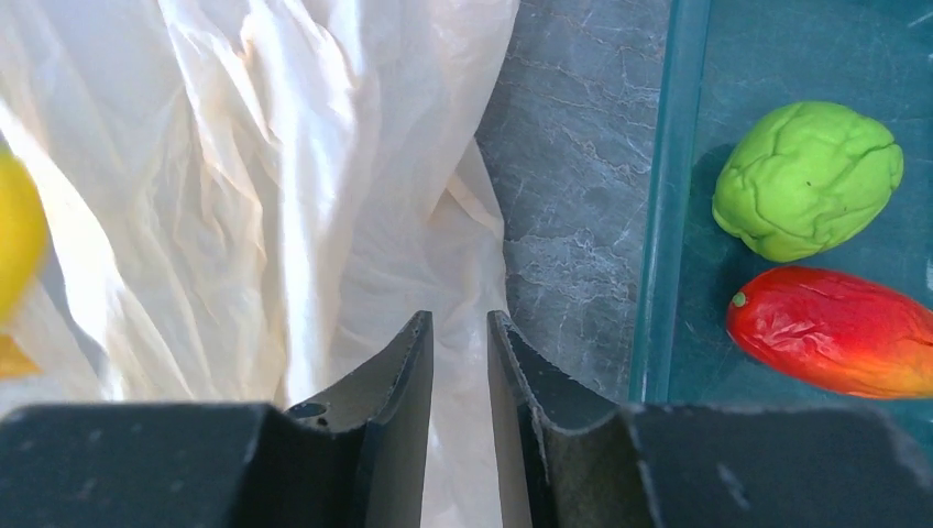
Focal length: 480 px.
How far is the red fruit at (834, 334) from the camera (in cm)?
22.1
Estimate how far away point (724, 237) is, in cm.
26.1
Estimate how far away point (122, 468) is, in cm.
3.1
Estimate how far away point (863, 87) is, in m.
0.260
